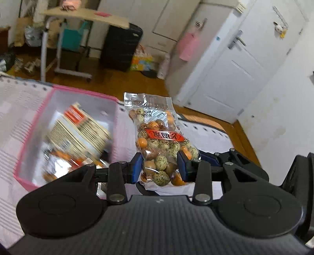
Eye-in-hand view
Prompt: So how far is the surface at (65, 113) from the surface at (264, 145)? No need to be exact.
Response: About 1.8 m.

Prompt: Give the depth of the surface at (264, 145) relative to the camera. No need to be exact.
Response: About 1.4 m from the camera.

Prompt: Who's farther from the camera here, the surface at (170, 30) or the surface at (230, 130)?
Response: The surface at (230, 130) sits farther back.

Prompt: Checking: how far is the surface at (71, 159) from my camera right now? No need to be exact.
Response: 0.3 m or so.

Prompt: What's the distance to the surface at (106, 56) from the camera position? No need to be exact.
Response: 1.4 m.

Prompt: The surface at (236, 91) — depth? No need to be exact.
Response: 1.5 m from the camera.

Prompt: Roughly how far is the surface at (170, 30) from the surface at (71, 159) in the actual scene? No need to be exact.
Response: roughly 1.7 m

